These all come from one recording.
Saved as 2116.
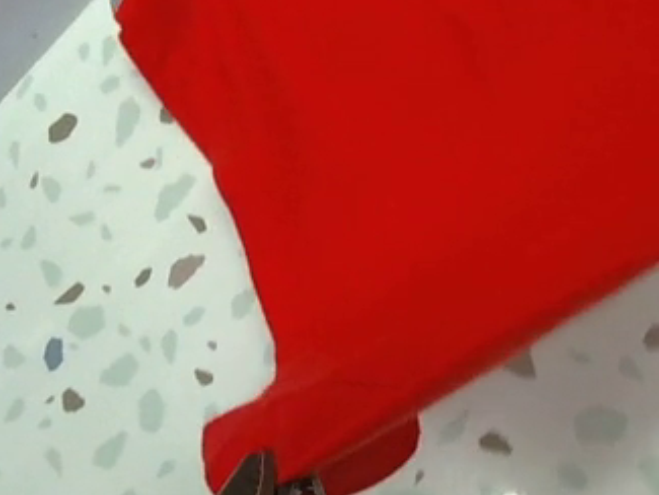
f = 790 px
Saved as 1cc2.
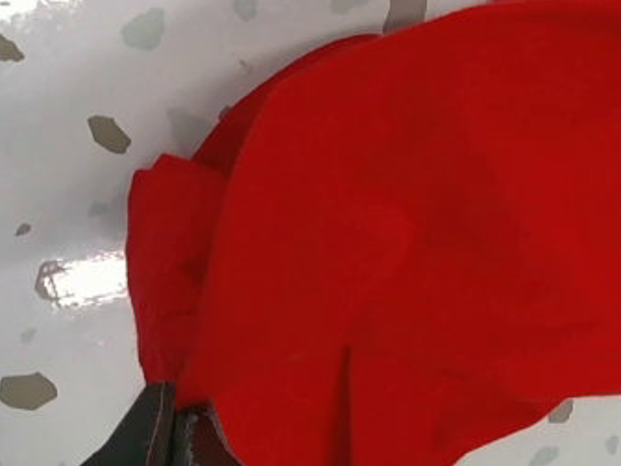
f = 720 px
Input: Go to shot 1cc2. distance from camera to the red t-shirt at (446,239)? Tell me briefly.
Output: Around 22.8 centimetres.
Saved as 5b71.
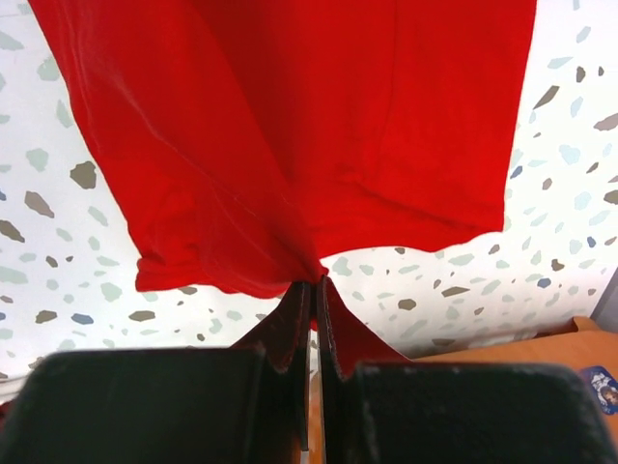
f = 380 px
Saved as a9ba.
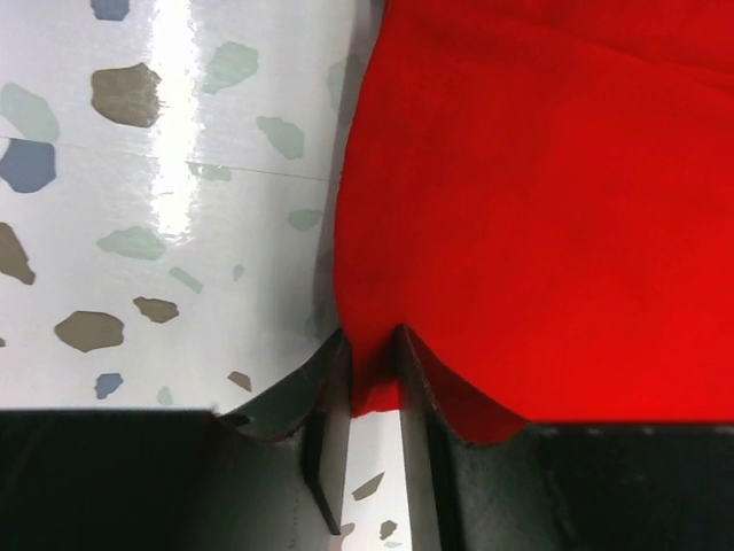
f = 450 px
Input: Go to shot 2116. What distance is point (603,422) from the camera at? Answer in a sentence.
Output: I'd estimate 26.9 centimetres.
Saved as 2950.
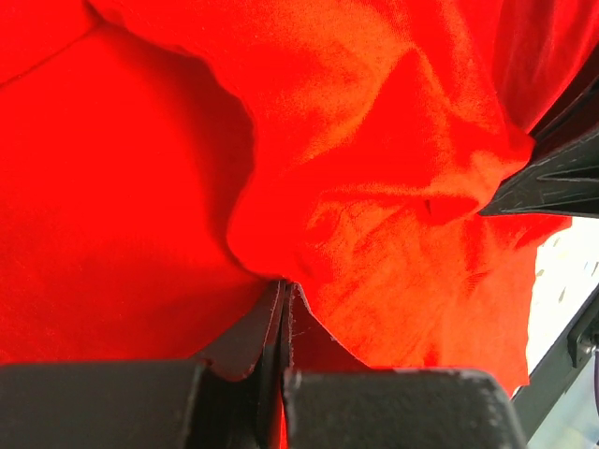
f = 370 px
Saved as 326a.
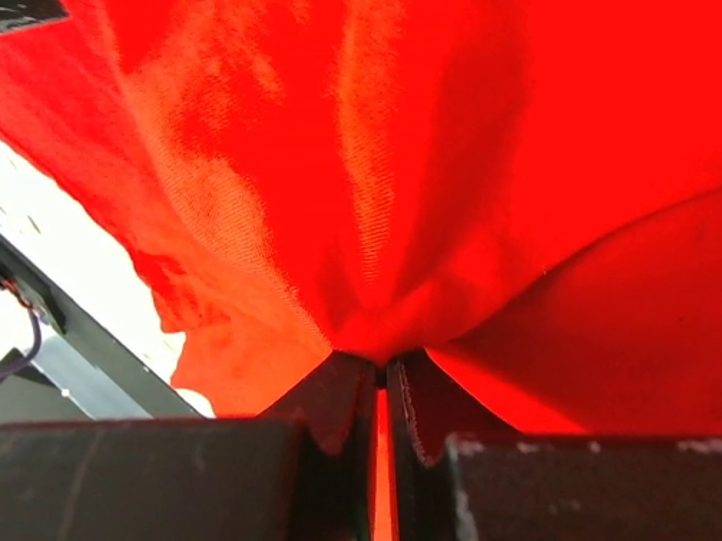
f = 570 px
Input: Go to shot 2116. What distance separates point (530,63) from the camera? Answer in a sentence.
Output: That's 30.7 centimetres.
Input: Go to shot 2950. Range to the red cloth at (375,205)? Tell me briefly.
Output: Depth: 16.4 centimetres.
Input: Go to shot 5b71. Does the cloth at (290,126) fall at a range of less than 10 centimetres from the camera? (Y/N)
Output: N
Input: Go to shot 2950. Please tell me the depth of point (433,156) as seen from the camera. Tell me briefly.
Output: 15.6 centimetres or so.
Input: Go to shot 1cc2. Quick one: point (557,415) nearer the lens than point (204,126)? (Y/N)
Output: N
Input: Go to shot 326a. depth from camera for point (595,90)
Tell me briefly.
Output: Maybe 8.2 centimetres.
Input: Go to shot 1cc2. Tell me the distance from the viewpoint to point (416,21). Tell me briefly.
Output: About 21.9 centimetres.
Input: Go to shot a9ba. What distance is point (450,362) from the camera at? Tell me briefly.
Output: Approximately 15.5 centimetres.
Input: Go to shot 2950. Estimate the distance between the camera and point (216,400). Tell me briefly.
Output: 4.3 centimetres or so.
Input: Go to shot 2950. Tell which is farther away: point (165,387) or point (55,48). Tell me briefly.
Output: Point (55,48), by depth.
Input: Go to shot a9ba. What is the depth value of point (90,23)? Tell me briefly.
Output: 10.2 centimetres, roughly.
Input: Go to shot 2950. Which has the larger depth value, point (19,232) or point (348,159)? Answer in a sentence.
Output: That would be point (348,159).
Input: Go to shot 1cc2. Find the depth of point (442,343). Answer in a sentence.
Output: The depth is 23.8 centimetres.
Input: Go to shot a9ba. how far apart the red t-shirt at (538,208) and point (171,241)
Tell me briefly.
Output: approx 10.8 centimetres
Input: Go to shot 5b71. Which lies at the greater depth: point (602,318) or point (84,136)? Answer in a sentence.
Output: Point (602,318) sits farther back.
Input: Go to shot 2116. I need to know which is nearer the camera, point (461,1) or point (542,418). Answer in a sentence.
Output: It looks like point (542,418) is nearer.
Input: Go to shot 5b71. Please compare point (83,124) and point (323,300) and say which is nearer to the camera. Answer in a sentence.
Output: Point (323,300) sits closer.
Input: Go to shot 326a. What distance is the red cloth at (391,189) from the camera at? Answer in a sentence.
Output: That's 9.8 centimetres.
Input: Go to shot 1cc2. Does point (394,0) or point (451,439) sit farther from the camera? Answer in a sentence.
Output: It would be point (451,439).
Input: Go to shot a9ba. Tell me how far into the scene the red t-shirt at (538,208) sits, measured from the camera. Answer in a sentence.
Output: Its depth is about 13.6 centimetres.
